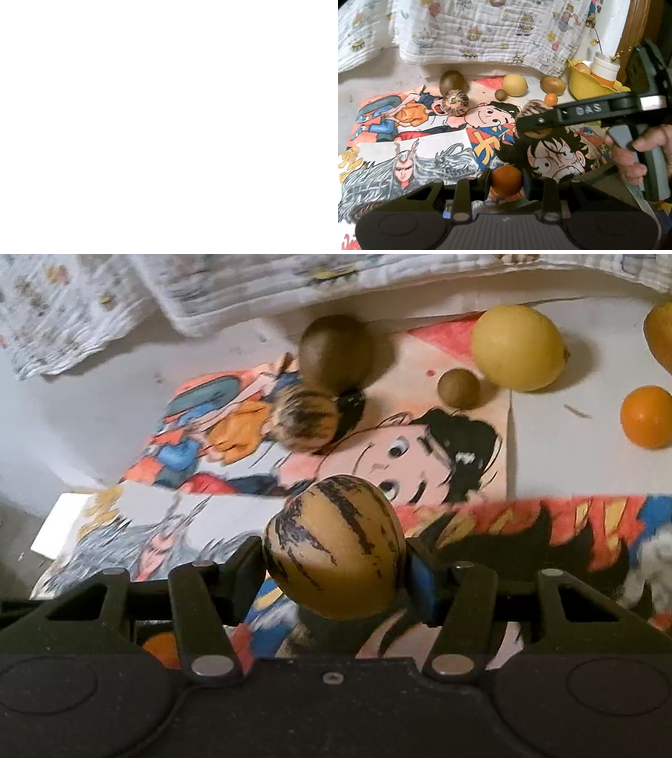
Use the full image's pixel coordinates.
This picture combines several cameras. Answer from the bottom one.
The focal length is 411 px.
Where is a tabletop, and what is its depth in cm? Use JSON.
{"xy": [575, 456], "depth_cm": 20.0}
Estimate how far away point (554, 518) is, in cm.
17.8
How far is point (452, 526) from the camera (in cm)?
20.6
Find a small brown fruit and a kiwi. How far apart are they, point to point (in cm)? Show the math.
Small brown fruit: at (458, 387), depth: about 24.9 cm
Kiwi: at (337, 351), depth: about 30.7 cm
Gap in the image plane: about 8.2 cm
Depth gap = 30.7 - 24.9 = 5.8 cm
Distance = sqrt(gap in the image plane^2 + depth gap^2) = sqrt(8.2^2 + 5.8^2) = 10.0 cm
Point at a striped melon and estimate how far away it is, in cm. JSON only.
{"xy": [335, 547], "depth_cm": 11.3}
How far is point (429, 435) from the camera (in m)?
0.261
